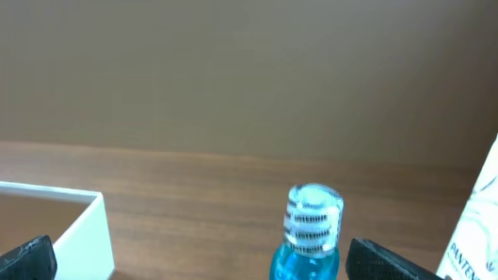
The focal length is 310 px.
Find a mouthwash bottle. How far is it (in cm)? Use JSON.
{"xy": [304, 266], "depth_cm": 17.1}
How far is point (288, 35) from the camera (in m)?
0.53
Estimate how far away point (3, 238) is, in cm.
36.3
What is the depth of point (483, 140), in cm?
55.0
